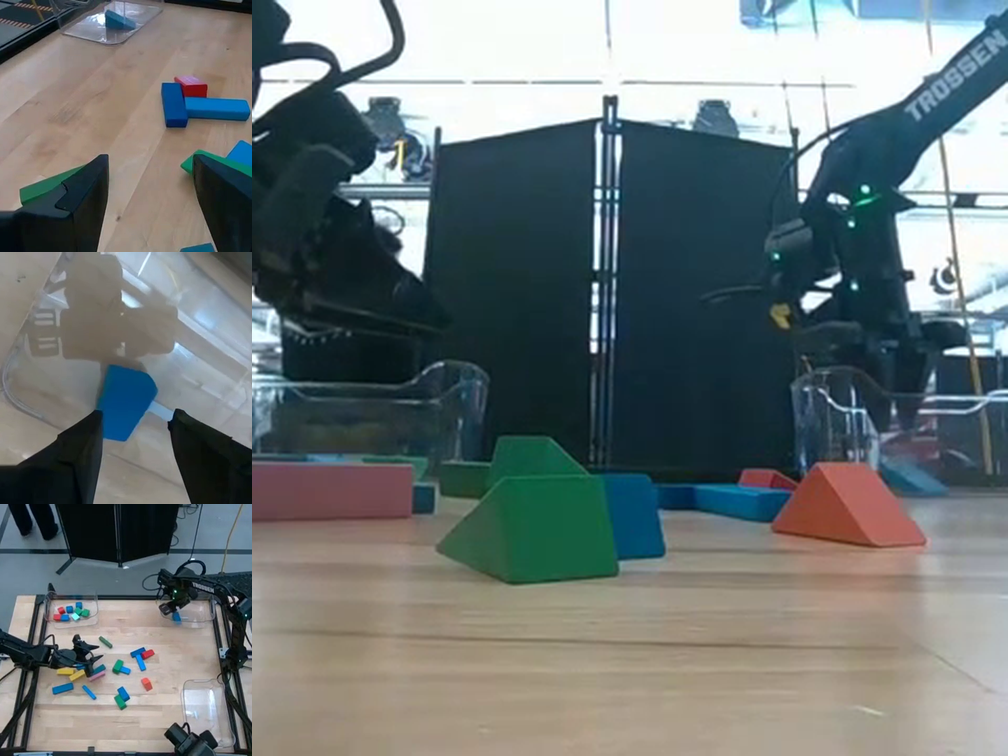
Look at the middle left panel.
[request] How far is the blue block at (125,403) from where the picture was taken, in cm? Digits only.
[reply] 15.2
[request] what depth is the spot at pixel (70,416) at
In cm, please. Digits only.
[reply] 17.2
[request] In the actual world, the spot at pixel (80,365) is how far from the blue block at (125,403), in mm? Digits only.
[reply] 41
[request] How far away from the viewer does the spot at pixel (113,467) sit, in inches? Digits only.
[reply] 7.8
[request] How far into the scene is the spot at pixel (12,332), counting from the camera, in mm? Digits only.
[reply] 143
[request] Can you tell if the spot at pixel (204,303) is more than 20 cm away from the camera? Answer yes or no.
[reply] no
